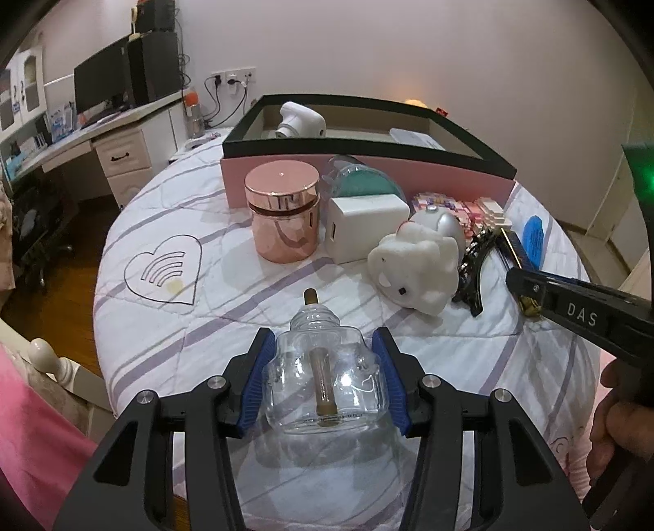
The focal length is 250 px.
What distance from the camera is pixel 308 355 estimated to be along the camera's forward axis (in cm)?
9.7

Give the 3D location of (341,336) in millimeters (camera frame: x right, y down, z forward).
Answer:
(8, 28, 104)

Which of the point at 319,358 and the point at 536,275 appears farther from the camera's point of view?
the point at 536,275

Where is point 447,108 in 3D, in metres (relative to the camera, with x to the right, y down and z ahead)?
(0.730, -0.928, 1.102)

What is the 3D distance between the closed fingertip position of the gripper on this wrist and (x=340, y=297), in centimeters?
2.5

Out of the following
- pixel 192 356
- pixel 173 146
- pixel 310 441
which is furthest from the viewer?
pixel 173 146

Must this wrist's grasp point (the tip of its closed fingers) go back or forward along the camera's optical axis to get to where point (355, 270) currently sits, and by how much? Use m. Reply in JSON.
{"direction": "forward", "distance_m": 0.027}

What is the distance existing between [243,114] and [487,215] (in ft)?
4.50

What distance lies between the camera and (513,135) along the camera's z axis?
44.97 inches

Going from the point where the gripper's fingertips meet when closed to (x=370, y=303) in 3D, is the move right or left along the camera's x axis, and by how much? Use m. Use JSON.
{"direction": "right", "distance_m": 0.028}

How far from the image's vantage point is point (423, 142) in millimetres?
250

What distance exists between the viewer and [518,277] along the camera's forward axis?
0.14 meters

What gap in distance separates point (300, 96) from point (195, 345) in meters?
0.37

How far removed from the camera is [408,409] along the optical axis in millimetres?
65

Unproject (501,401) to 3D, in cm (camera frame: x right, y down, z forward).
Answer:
(5.8, 4.3, 5.7)

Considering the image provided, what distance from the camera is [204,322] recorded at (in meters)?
0.12

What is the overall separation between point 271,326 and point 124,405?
0.10 m

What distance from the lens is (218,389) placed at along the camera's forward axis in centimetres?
6.9

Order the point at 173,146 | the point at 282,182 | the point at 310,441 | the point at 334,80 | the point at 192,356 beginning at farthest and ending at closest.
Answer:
the point at 334,80 → the point at 173,146 → the point at 282,182 → the point at 192,356 → the point at 310,441

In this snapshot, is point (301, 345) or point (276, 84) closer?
point (301, 345)

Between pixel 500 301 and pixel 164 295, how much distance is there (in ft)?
0.74

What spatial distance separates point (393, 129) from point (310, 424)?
31.8 cm

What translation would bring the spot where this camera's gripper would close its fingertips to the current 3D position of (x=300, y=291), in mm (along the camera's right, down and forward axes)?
(-11, -22, 14)

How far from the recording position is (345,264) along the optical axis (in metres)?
0.16

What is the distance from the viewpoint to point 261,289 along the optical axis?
0.14m

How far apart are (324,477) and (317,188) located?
0.481ft

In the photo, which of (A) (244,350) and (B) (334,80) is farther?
(B) (334,80)
